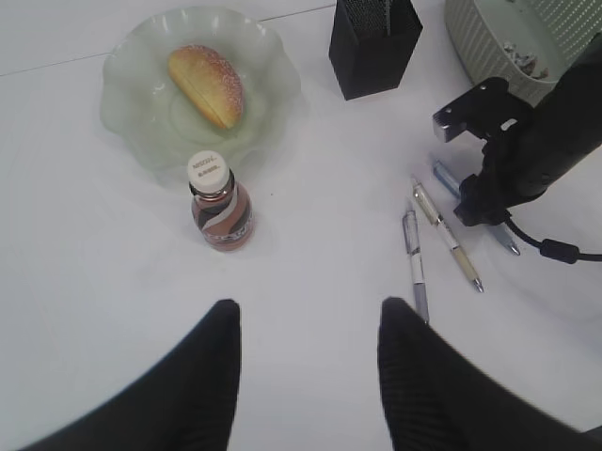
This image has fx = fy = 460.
If the gripper's lateral error is its position minus the white cap @ (208, 168)'s, with leftward positive in the camera view, is that error negative or positive?
negative
Seen from the camera, would moving rightward make the gripper's sideways miss of the white cap @ (208, 168) worse?
yes
